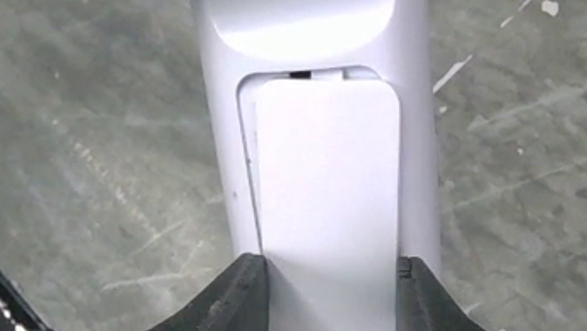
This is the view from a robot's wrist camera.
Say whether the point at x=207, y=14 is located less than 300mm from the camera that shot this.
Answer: Yes
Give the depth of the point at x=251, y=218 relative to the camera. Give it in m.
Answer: 0.148m
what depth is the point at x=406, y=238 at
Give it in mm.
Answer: 146mm
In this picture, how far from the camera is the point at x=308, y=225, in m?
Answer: 0.145m
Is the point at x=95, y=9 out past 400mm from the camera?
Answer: No
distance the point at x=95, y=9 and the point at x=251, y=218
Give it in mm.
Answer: 221mm
